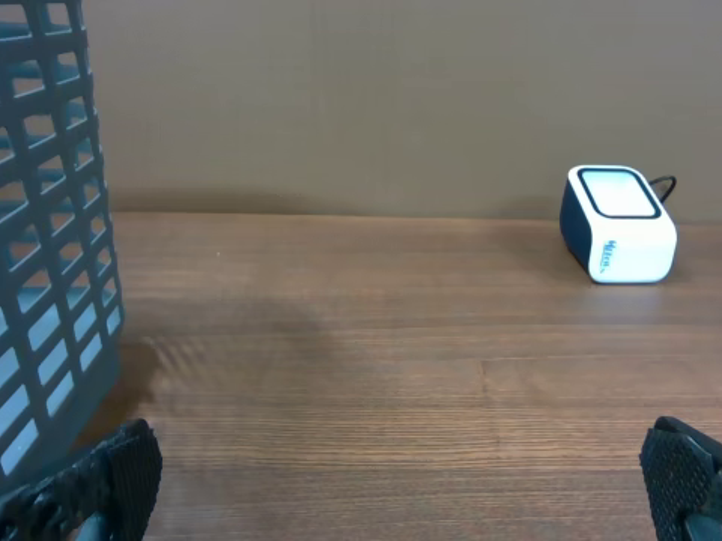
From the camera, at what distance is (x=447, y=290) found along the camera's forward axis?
470 millimetres

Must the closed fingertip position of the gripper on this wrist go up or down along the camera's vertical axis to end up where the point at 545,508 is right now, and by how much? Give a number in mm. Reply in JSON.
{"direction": "down", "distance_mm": 102}

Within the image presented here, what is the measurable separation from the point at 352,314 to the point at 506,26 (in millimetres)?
354

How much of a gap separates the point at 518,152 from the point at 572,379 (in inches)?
12.66

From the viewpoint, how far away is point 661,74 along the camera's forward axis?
52.5cm

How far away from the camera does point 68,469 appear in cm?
7.6

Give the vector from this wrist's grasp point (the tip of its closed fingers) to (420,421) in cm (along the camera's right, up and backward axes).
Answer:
(3.3, -6.8, -23.2)

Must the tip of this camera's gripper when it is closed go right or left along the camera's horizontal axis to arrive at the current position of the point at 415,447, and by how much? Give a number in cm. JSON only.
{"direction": "right", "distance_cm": 2.7}

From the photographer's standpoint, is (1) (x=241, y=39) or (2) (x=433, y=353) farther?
(1) (x=241, y=39)

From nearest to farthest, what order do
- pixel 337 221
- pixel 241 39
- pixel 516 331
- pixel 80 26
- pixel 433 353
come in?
pixel 80 26, pixel 433 353, pixel 516 331, pixel 241 39, pixel 337 221

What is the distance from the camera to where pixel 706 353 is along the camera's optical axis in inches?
15.00

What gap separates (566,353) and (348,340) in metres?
0.179

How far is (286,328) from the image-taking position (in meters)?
0.419

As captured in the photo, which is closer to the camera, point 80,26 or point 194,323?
point 80,26

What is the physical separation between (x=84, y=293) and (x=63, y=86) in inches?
4.54

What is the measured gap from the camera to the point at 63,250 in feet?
0.916

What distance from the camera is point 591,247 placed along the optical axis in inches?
18.27

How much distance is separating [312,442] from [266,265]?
242 mm

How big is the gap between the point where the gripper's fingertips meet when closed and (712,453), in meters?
0.053

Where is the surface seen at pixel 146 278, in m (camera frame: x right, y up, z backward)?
(-0.206, -0.008, -0.492)

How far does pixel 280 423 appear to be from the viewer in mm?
328

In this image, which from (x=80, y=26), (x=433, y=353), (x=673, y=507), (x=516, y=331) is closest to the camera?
(x=673, y=507)

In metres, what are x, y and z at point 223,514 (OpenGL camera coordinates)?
(-0.074, -0.133, -0.271)

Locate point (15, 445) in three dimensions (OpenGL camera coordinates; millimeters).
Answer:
(-163, -83, -245)

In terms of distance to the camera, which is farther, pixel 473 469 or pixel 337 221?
pixel 337 221

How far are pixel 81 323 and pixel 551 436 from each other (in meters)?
0.300

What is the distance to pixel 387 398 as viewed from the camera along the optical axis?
34.6cm
